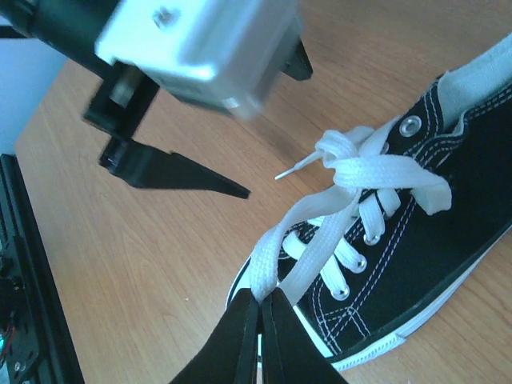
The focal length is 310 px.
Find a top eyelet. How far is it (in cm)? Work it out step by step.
Position in the image: (411, 124)
Edge pixels: (402, 134), (418, 117)
Apparent size = √((418 − 402)² + (134 − 117)²) = 23 px
True size ≈ 1.0 cm
Distance = focal length × true size / apparent size = 310 × 1.0 / 23 = 13.5 cm
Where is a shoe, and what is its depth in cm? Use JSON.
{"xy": [369, 255], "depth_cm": 15.9}
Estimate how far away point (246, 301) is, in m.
0.082
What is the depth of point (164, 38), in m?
0.088
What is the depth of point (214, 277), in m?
0.255
